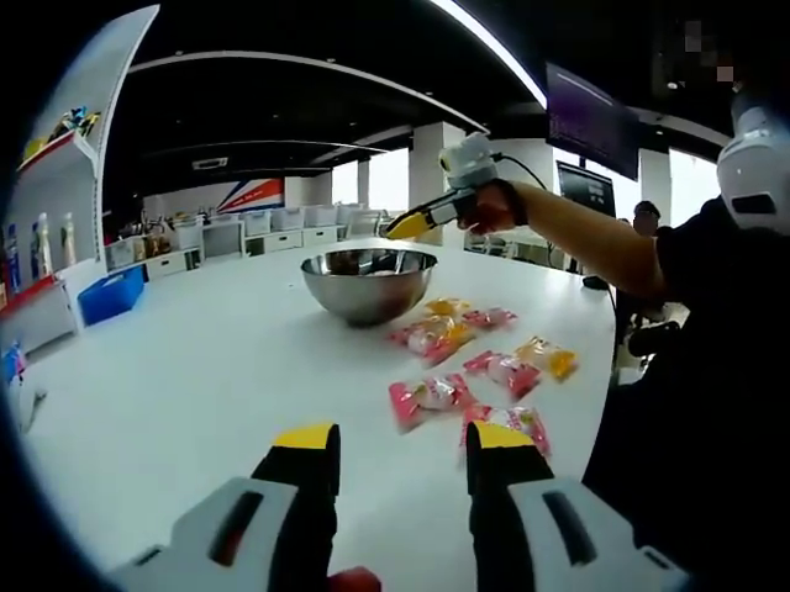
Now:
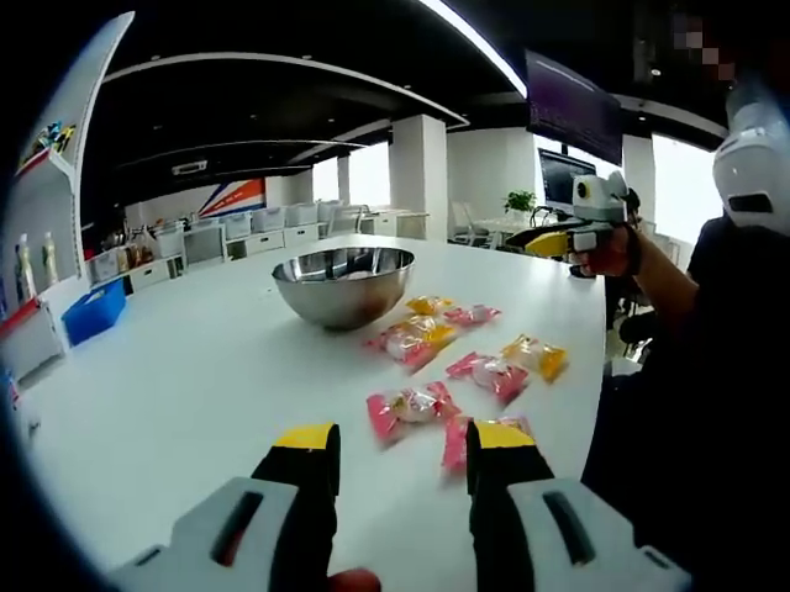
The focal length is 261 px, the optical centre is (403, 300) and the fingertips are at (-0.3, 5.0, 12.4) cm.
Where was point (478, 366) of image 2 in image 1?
[493, 363]
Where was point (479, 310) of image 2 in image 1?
[496, 313]
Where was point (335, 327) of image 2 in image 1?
[358, 322]
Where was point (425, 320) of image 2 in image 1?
[444, 319]
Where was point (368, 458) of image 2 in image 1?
[387, 440]
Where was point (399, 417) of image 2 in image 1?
[419, 403]
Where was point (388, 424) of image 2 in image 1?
[409, 410]
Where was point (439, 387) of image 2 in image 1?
[458, 378]
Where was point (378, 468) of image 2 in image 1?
[396, 450]
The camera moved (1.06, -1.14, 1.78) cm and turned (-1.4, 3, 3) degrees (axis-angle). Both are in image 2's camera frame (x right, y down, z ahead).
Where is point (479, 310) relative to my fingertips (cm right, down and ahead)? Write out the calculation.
Match in image 1: (496, 313)
Lens distortion: small
Without the rotation = (496, 313) rotated by (1.4, -3, -3) degrees = (481, 302)
Disparity in y = 302 - 310 = -8 px, too small to triangulate
Depth by eye ≈ 36.3 cm
Right of the camera ≈ 10.9 cm
Down from the camera ≈ 1.4 cm
Offset = (right, down, depth) - fingertips = (10.9, 1.4, 36.3) - (-0.3, 5.0, 12.4) = (11.2, -3.6, 23.9) cm
If I closed now, would that point be between the fingertips? no
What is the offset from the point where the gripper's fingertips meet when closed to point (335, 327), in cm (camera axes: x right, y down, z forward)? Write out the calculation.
Match in image 1: (358, 322)
Lens distortion: too large to triangulate
Depth by eye ≈ 32.0 cm
Right of the camera ≈ -8.6 cm
Down from the camera ≈ 3.4 cm
Offset = (right, down, depth) - fingertips = (-8.6, 3.4, 32.0) - (-0.3, 5.0, 12.4) = (-8.3, -1.6, 19.6) cm
If I closed now, would that point be between the fingertips? no
